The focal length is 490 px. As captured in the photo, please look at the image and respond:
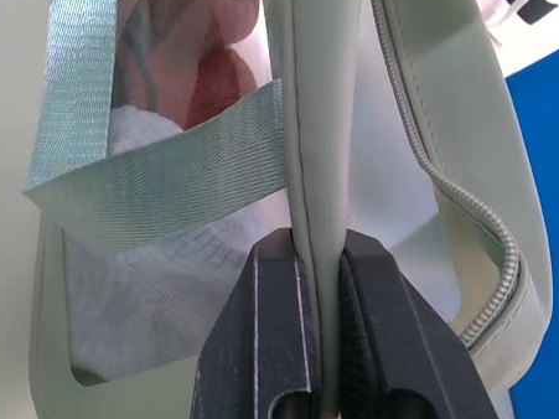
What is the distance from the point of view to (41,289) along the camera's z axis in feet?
0.579

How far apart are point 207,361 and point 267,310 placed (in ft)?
0.033

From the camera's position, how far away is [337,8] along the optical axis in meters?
0.082

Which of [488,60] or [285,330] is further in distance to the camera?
[488,60]

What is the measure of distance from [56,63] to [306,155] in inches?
4.47

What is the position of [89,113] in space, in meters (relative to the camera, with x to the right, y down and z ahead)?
(-0.058, -0.029, 0.148)

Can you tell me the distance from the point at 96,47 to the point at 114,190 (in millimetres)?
60

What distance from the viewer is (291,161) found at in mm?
79

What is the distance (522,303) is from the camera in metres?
0.093

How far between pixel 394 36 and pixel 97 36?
0.094 meters

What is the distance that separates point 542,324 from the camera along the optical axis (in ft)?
0.333

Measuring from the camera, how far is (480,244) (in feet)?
0.362

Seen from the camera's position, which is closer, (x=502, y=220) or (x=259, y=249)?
(x=259, y=249)

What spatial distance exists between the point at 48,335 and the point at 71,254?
29mm

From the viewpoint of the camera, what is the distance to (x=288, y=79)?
80 mm

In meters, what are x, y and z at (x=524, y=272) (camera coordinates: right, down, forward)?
(0.046, 0.012, 0.093)

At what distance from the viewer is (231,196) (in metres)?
0.105

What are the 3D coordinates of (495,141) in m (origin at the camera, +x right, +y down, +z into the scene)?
(0.053, -0.017, 0.122)

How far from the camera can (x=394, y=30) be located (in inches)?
5.34
